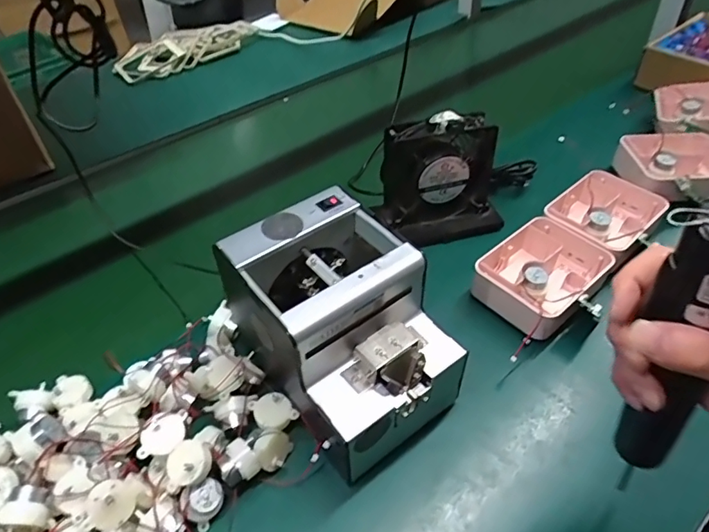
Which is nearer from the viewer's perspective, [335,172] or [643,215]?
[643,215]

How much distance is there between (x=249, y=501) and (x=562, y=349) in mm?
327

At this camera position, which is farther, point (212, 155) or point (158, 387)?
point (212, 155)

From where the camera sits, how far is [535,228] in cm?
55.7

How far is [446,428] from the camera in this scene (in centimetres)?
44.6

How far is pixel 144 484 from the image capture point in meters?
0.390

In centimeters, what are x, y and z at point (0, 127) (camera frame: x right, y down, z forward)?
(-49.9, -19.5, 70.8)

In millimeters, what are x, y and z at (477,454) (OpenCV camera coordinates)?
(105, 161, 431)

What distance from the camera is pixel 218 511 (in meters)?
0.393

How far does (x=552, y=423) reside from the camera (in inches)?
17.59

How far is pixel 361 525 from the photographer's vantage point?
390 mm

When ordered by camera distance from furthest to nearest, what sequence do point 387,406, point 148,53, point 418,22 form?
point 418,22 > point 148,53 > point 387,406

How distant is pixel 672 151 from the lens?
64.6 cm

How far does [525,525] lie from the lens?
0.396m

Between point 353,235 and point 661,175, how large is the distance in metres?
0.431

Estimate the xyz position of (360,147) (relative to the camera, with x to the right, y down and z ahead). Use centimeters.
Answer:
(1.3, -25.9, 110.0)

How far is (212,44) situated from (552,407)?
1.010 m

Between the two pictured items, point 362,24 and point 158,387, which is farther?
point 362,24

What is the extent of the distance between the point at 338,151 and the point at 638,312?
3.003 ft

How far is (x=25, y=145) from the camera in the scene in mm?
734

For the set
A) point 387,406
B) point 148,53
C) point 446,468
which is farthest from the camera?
point 148,53

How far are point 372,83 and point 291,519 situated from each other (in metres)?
1.077

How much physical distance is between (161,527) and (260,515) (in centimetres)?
7.3
